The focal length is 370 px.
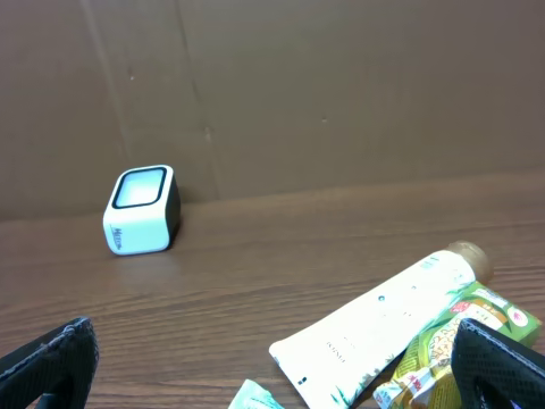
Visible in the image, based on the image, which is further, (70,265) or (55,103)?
(55,103)

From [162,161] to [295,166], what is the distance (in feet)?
0.76

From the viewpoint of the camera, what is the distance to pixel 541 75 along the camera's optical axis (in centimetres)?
52.8

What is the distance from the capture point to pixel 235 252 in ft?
1.61

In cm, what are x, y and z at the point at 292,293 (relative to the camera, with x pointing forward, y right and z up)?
(39.9, 2.2, -9.6)

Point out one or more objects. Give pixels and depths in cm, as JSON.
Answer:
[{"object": "brown cardboard wall", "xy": [368, 92], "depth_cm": 56.0}]

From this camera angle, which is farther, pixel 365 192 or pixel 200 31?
pixel 365 192

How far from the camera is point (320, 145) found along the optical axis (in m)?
0.60

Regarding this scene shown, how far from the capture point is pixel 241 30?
53.6 centimetres

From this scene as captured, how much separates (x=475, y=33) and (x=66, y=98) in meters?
0.64

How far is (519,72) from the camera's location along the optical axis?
52.8 cm

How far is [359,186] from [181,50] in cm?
35.7

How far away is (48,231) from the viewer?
25.30 inches

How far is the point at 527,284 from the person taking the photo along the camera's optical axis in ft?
1.17

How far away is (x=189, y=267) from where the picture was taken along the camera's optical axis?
472 millimetres

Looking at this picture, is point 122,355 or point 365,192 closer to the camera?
point 122,355

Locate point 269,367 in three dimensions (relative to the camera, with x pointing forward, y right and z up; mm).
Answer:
(315, -2, -139)

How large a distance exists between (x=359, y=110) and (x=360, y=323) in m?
0.37
